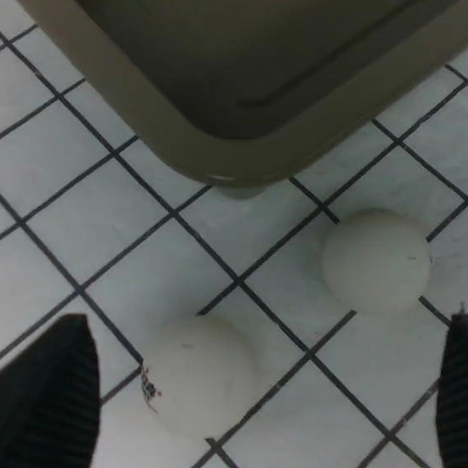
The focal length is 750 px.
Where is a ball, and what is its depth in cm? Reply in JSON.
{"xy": [377, 252], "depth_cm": 27.7}
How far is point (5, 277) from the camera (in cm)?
29.2
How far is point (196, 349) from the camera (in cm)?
26.8
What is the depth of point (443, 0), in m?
0.384
